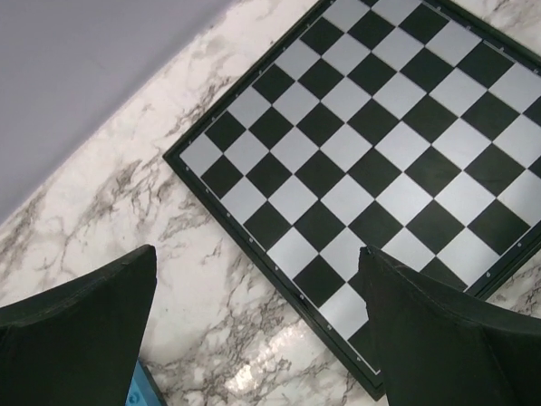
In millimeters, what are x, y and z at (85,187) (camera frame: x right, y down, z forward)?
(-227, -19, 434)

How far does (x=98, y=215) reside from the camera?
42.0 centimetres

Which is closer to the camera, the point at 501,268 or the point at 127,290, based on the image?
the point at 127,290

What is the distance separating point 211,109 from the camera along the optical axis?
1.275 ft

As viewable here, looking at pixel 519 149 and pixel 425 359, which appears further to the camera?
pixel 519 149

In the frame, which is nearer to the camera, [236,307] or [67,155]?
[236,307]

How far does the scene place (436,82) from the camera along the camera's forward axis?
334mm

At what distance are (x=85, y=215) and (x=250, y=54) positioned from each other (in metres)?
0.273

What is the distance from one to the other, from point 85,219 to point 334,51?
0.343 m

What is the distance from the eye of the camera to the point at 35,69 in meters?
0.353

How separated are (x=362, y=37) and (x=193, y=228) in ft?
0.872

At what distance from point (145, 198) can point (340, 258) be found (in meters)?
0.232

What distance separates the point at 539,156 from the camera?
0.979 feet

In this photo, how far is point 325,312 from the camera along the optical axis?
31.5cm

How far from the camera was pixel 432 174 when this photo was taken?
0.317m

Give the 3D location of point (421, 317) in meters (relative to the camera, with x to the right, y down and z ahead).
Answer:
(0.038, 0.029, 0.087)

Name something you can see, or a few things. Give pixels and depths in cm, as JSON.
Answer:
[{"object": "black-and-white chessboard", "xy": [379, 141], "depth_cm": 33.5}, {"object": "blue studded block", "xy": [139, 404], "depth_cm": 33.1}]

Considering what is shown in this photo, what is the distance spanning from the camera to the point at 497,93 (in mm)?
318
